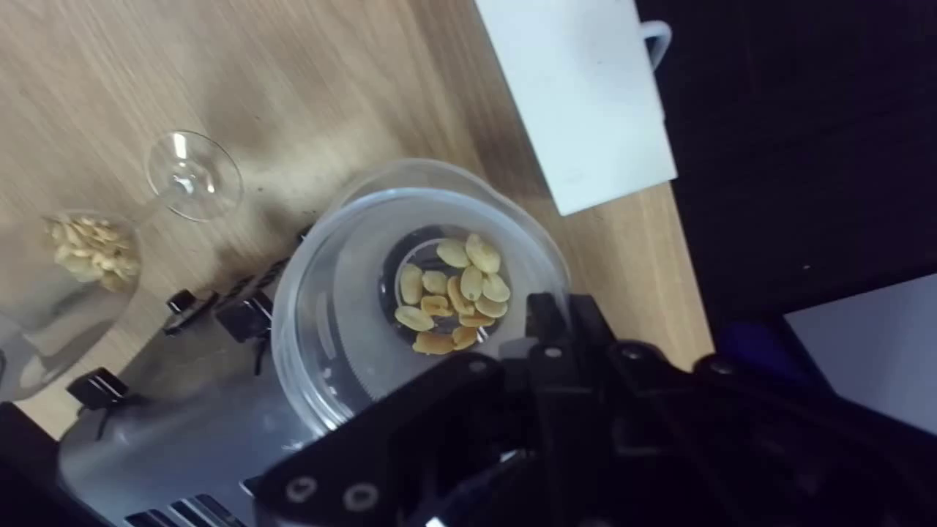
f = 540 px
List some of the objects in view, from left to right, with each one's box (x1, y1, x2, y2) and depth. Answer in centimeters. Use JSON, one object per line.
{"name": "peanut", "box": [395, 306, 435, 332], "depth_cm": 23.8}
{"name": "peanut", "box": [400, 264, 423, 304], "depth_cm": 23.7}
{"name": "peanut", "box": [412, 332, 454, 355], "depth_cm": 23.8}
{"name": "peanut", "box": [421, 296, 453, 317], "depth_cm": 23.6}
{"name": "peanut", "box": [422, 271, 447, 295], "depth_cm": 23.6}
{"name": "peanut", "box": [436, 239, 470, 269], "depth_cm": 23.1}
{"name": "peanut", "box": [447, 277, 475, 315], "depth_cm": 23.2}
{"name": "peanut", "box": [452, 326, 477, 351], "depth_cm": 23.3}
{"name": "peanut", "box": [460, 266, 482, 302], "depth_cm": 23.1}
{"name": "peanut", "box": [466, 233, 501, 273], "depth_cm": 22.8}
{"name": "peanut", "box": [475, 297, 507, 318], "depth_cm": 23.0}
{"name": "peanut", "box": [482, 273, 510, 302], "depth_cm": 22.9}

